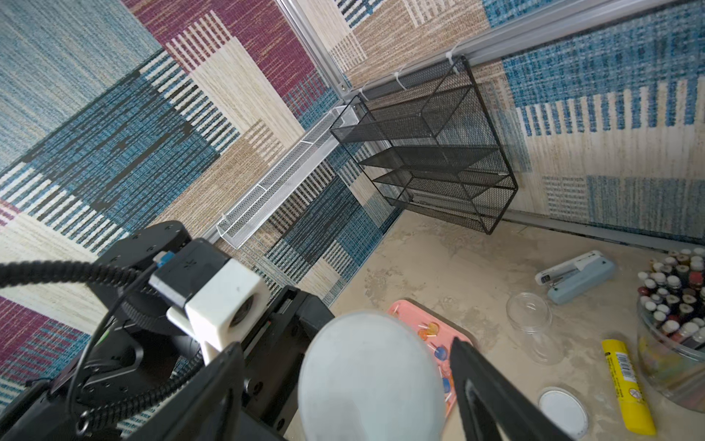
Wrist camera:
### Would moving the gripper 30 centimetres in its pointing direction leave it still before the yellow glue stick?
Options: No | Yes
No

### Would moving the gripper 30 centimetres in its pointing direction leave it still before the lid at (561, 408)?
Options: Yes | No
No

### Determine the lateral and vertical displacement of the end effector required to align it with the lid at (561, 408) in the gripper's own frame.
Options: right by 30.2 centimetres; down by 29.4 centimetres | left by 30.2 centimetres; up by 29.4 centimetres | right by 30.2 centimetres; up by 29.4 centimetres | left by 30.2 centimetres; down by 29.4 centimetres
right by 30.2 centimetres; down by 29.4 centimetres

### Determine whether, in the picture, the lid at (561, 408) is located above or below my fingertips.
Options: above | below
below

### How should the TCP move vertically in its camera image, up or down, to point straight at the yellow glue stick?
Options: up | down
down

